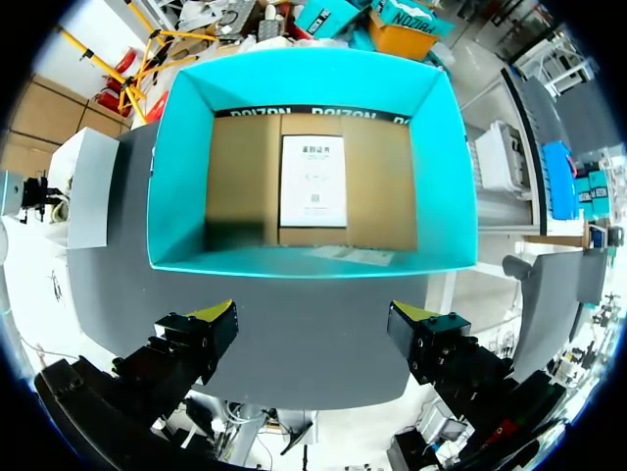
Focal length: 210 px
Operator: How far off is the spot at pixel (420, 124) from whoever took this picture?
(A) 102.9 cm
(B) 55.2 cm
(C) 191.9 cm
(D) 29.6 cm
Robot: D
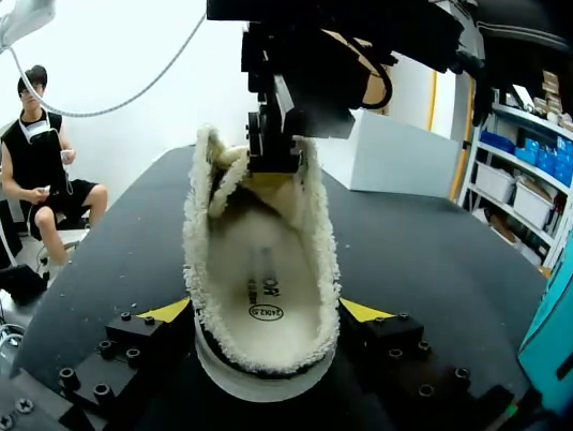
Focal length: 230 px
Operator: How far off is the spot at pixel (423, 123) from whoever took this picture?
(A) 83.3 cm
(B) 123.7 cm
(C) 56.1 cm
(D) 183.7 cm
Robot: B
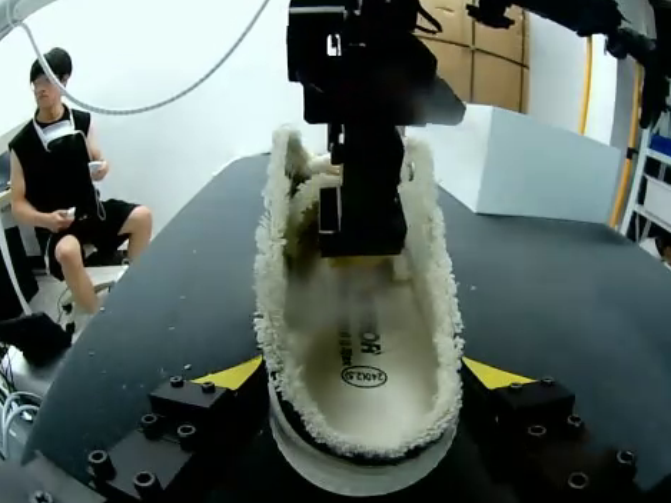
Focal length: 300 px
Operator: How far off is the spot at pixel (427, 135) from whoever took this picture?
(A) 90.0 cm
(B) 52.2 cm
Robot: B
